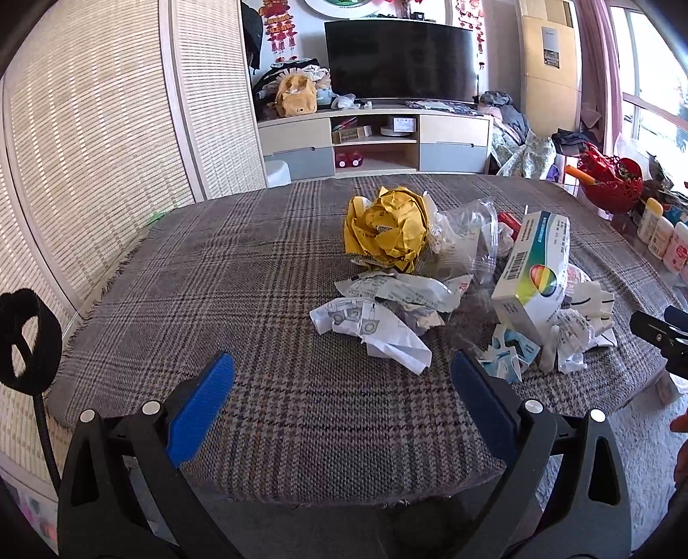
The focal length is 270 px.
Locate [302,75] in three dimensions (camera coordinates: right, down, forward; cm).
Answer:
(-25.0, -119.4, 122.3)

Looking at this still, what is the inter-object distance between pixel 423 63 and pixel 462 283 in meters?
1.91

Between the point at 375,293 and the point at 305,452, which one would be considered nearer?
the point at 305,452

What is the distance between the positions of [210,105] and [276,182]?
587 mm

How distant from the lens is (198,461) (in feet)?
0.45

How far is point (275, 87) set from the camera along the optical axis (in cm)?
126.6

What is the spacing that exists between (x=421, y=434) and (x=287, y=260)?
242 millimetres

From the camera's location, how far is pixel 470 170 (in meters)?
1.45

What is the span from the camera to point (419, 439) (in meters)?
0.15

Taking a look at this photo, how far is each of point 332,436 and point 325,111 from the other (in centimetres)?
156.5

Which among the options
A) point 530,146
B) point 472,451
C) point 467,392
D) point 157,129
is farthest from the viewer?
point 530,146

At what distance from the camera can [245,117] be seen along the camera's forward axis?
0.84 metres

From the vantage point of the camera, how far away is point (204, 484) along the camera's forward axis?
0.13 meters

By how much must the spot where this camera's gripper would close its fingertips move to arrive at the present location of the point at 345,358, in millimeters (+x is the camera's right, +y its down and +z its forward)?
(2, 30, 76)

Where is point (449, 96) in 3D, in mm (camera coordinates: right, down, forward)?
(757, -1301, 1463)

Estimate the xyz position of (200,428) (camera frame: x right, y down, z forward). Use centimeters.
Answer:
(-5.0, 5.3, 7.2)

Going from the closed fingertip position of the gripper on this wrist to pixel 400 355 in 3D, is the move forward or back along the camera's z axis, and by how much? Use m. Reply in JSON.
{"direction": "forward", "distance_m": 0.039}

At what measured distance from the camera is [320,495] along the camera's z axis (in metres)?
0.13

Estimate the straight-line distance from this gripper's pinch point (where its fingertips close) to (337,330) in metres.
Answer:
0.09

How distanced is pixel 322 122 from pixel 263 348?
56.29 inches

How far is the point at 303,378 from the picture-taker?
0.640 ft

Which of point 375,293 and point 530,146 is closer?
point 375,293

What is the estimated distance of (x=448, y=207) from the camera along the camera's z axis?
397mm

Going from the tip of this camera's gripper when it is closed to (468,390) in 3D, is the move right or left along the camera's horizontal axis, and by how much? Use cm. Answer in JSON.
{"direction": "right", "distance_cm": 4.9}

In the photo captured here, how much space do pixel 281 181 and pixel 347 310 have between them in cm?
116.8

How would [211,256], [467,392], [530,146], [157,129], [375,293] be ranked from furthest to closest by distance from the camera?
[530,146], [157,129], [211,256], [375,293], [467,392]

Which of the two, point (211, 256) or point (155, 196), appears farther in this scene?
point (155, 196)
